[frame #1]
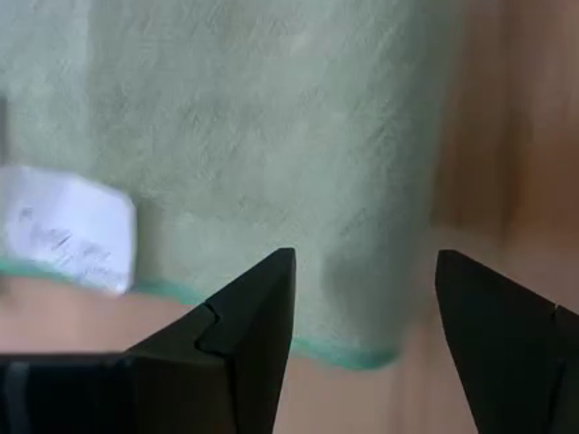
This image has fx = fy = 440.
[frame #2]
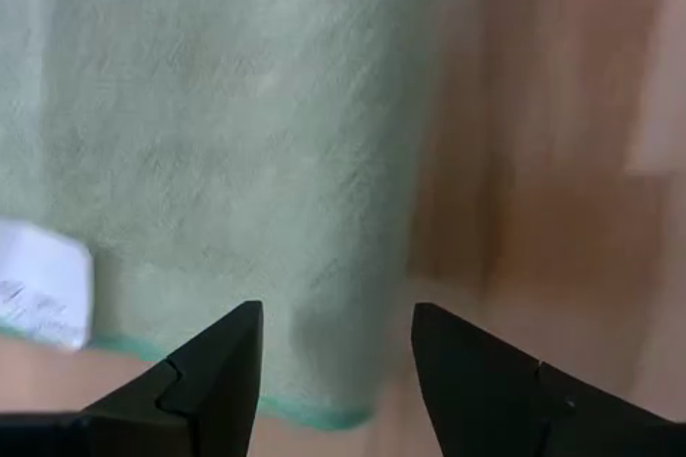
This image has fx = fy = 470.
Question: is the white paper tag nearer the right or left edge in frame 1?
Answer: left

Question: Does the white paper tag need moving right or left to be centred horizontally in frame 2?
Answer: right

